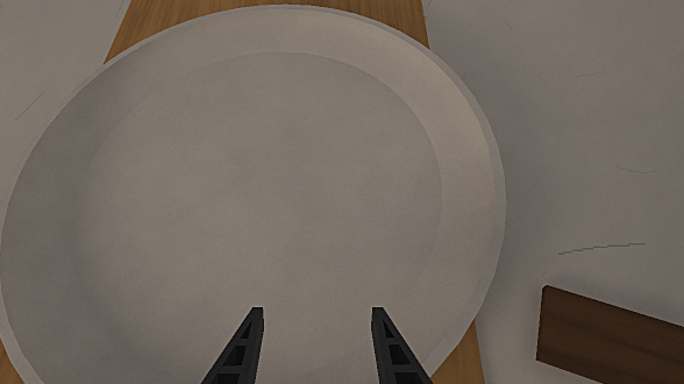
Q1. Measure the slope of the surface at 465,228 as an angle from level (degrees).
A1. 32

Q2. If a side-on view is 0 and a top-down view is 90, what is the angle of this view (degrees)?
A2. 62

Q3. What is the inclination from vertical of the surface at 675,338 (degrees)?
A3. 90

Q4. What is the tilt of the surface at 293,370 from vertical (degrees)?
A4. 89

